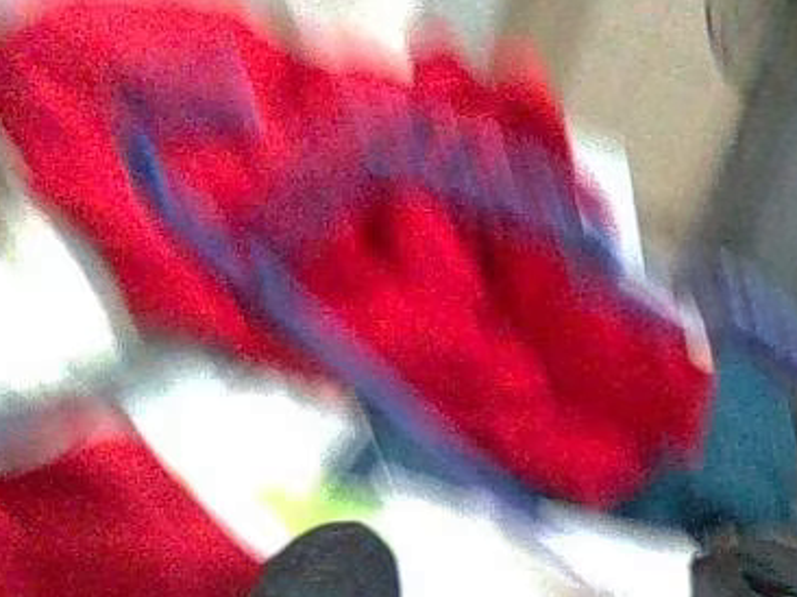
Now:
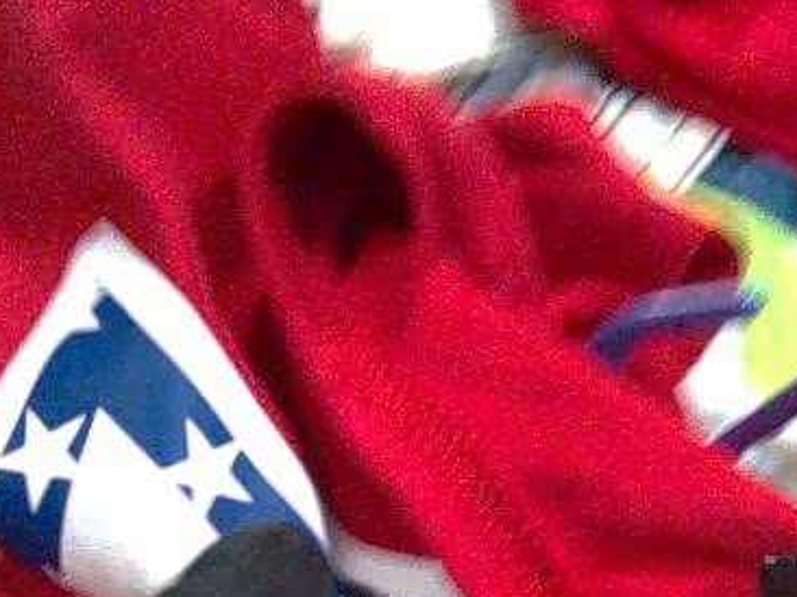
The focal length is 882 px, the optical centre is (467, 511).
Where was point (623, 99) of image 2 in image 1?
[266, 397]
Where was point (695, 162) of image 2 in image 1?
[341, 450]
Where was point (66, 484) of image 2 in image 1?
out of view
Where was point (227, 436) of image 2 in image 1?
out of view
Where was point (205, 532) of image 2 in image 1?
out of view
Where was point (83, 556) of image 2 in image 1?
out of view
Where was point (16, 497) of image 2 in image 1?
out of view
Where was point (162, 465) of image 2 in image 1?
out of view
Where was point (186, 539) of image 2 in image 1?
out of view
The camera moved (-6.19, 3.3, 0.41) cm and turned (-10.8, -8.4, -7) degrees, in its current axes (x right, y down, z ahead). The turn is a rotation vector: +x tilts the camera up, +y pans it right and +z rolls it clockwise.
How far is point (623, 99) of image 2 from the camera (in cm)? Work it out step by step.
In image 1: (266, 397)
Lens distortion: small
Without the rotation = (266, 397) rotated by (10.8, 8.4, 7) degrees = (419, 209)
Parallax in x = 419 - 623 = -204 px
Pixels from centre = 419 - 467 = -48 px
Depth = (focal length * move right - pixels from centre * move ahead) / parallax = (882 * (-6.19) - (-48) * 0.41) / (-204) = (-5459.58 - (-19.68)) / (-204) = -5439.9 / (-204) = 26.7 cm
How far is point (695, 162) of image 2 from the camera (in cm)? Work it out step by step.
In image 1: (341, 450)
Lens distortion: small
Without the rotation = (341, 450) rotated by (10.8, 8.4, 7) degrees = (488, 273)
Parallax in x = 488 - 695 = -207 px
Pixels from centre = 488 - 467 = 21 px
Depth = (focal length * move right - pixels from centre * move ahead) / parallax = (882 * (-6.19) - 21 * 0.41) / (-207) = (-5459.58 - 8.61) / (-207) = -5468.19 / (-207) = 26.4 cm
